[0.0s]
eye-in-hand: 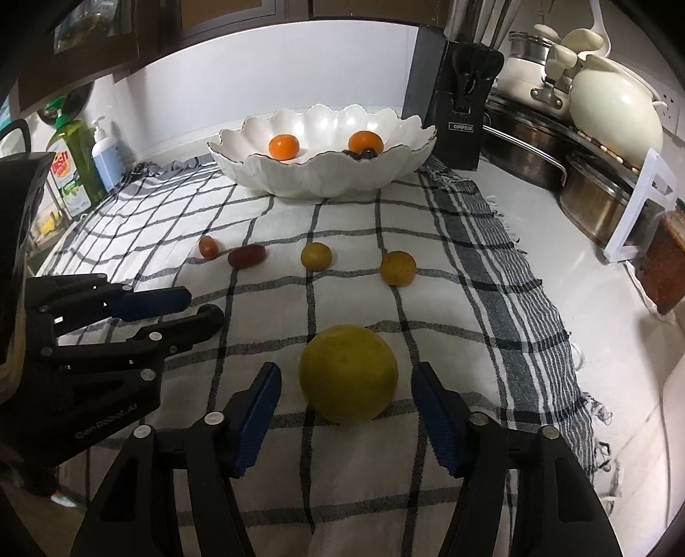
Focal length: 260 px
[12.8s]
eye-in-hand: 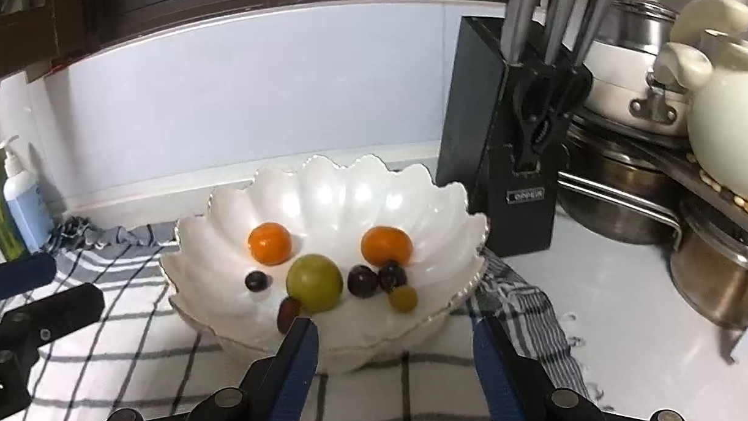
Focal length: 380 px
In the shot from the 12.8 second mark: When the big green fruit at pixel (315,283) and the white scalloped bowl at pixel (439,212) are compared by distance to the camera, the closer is the big green fruit.
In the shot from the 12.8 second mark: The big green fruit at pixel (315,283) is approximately 0.047 m in width.
